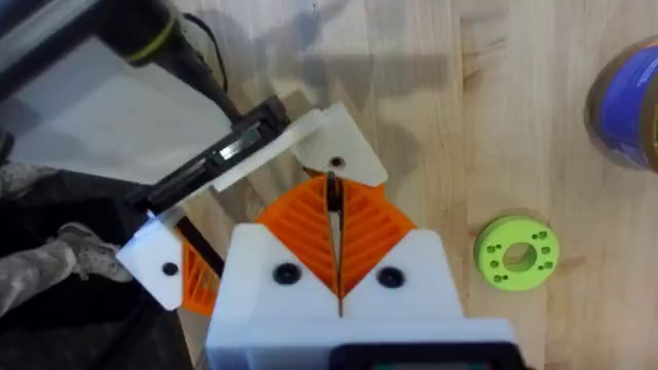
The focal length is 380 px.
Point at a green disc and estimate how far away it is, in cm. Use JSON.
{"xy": [515, 273], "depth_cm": 42.0}
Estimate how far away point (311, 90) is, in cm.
38.7
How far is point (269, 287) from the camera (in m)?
0.134
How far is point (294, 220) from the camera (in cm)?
17.0
